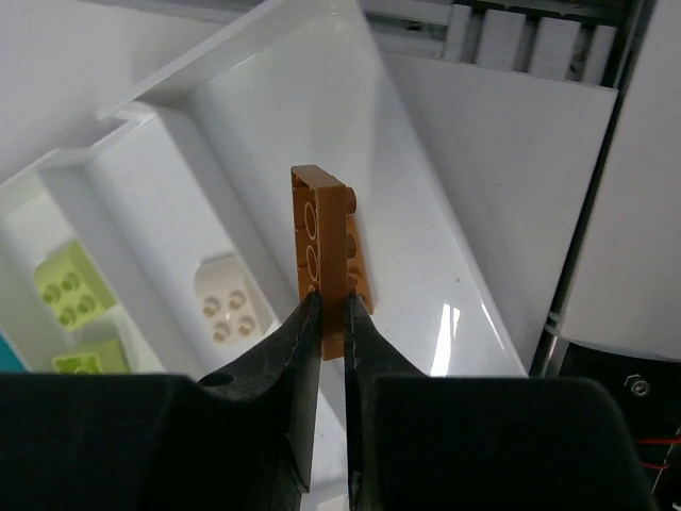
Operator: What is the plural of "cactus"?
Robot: Cacti or cactuses
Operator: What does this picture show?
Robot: A black two-fingered gripper holds an orange-brown toy brick above a white tray with compartments.
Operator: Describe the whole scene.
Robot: A dark gripper holds an orange-brown toy brick over a white compartmented tray, with another brick of similar colour just behind it. Lime green bricks and a cream brick sit in other compartments on the left. White panels and some dark hardware with red wires are visible on the right.
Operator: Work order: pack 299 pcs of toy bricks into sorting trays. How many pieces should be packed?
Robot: The work order calls for 299 pieces.
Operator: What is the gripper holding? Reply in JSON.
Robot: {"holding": "orange-brown toy brick"}
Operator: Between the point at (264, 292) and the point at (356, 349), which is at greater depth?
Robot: The point at (264, 292).
